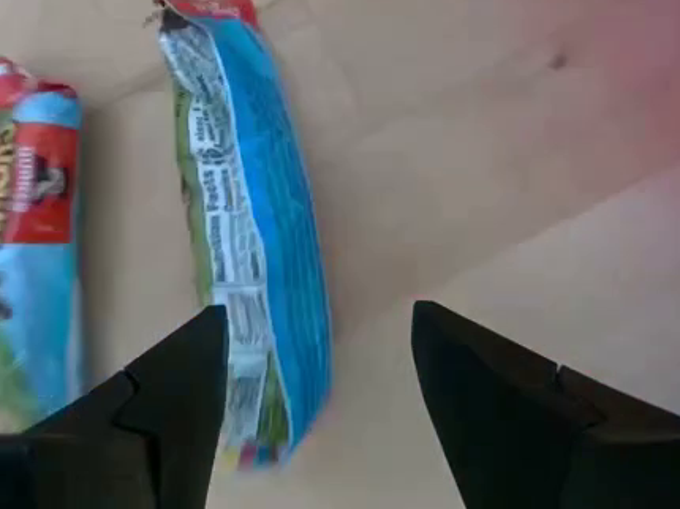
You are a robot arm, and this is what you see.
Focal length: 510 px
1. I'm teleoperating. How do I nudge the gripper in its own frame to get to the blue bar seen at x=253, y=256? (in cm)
left by 1.4 cm, up by 0.8 cm, forward by 1.5 cm
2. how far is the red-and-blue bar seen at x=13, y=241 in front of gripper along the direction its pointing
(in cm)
2.0 cm
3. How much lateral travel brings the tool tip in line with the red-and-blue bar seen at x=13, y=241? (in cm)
left by 7.3 cm
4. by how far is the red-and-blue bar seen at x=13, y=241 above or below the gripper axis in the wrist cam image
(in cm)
up by 1.0 cm
